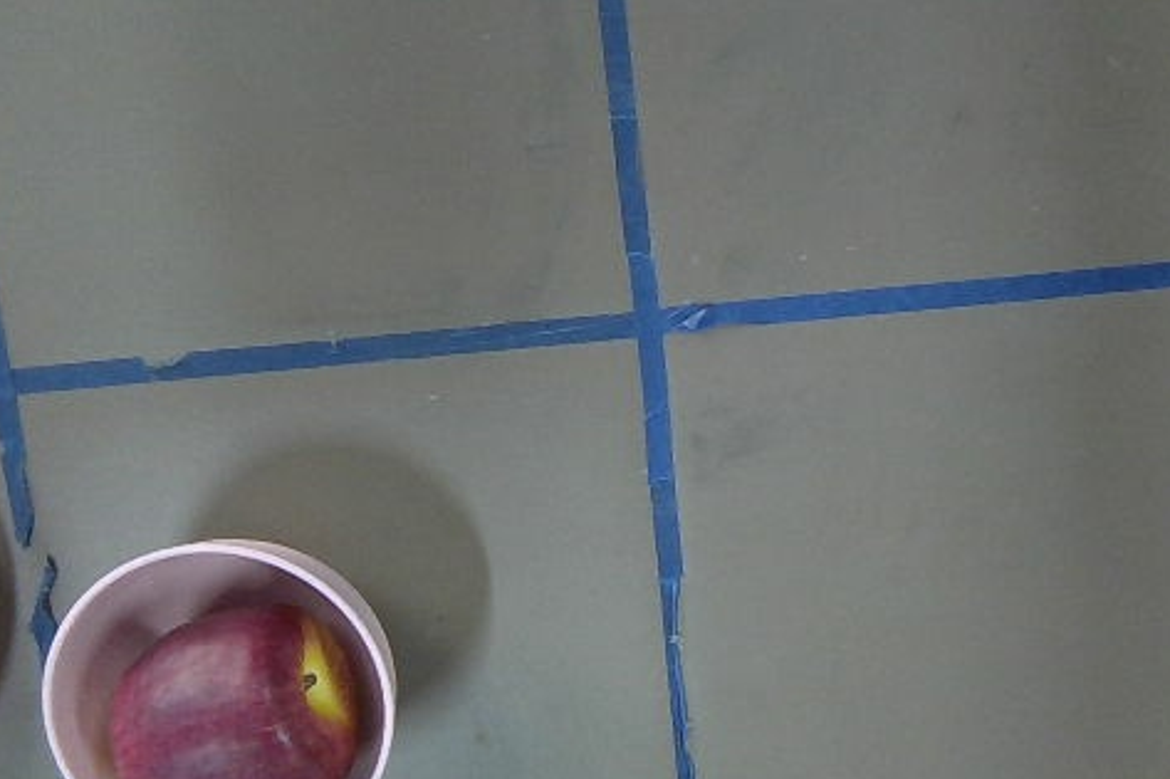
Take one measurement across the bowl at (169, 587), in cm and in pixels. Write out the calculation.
Actual size ~ 11.7 cm
Edge pixels: (43, 704), (394, 704)
Apparent size = 394 - 43 = 351 px
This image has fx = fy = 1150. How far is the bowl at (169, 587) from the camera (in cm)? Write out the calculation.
Distance = focal length * actual size / apparent size = 1150 * 11.7 / 351 = 38.3 cm
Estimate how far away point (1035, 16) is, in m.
0.419
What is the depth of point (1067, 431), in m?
0.445
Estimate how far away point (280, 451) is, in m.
0.435
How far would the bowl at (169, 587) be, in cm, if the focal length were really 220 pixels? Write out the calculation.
Distance = focal length * actual size / apparent size = 220 * 11.7 / 351 = 7.3 cm
